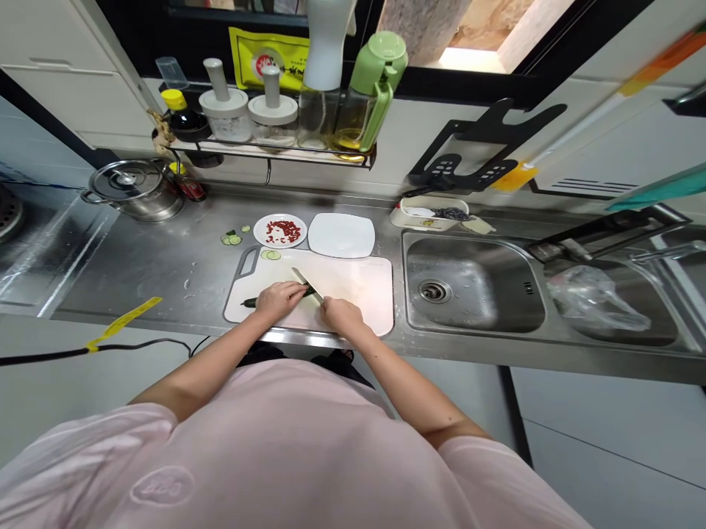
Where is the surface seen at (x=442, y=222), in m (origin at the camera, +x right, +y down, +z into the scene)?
(0.237, -0.153, 0.710)

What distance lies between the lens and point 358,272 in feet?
2.036

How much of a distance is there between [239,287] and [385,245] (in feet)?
1.381

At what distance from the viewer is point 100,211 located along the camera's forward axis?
525 millimetres

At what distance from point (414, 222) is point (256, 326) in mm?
547

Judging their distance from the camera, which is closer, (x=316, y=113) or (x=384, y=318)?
(x=316, y=113)

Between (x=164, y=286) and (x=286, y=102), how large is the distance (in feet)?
1.861

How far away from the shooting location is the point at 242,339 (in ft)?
1.260

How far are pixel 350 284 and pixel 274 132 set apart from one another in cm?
45.3

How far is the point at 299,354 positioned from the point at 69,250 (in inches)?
38.56

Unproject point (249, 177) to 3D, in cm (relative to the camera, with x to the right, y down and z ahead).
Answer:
(-28.0, -31.7, 58.5)

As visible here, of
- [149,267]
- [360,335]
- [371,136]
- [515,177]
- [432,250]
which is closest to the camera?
[371,136]

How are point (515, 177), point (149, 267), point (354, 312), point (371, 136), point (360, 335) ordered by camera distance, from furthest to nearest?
point (515, 177)
point (149, 267)
point (354, 312)
point (360, 335)
point (371, 136)

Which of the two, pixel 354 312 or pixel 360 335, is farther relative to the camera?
pixel 354 312

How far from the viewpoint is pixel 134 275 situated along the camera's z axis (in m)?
0.492

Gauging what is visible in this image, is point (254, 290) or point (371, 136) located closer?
point (371, 136)

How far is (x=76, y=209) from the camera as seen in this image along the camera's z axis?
1.657 feet

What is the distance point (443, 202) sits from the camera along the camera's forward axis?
714 mm

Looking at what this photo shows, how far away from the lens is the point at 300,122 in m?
0.373

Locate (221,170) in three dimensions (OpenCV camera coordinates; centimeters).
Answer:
(-35.0, -33.9, 56.3)

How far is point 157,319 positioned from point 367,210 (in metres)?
0.669

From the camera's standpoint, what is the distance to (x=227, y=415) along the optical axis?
0.207 meters

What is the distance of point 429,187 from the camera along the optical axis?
581 millimetres
